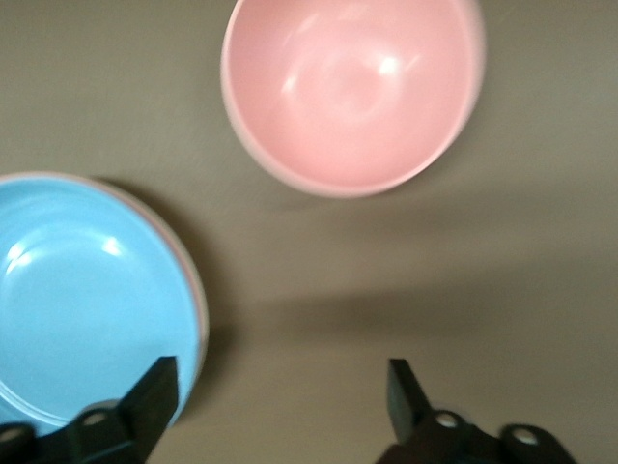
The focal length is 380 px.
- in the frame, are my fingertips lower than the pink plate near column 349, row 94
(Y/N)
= Y
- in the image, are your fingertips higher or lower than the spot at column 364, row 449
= higher
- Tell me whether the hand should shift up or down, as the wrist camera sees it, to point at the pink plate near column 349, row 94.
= up
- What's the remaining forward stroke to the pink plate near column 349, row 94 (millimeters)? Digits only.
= 95
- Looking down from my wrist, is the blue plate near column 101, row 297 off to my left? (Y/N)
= Y
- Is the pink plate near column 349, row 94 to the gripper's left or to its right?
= right
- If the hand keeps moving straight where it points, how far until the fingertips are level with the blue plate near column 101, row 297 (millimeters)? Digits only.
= 114
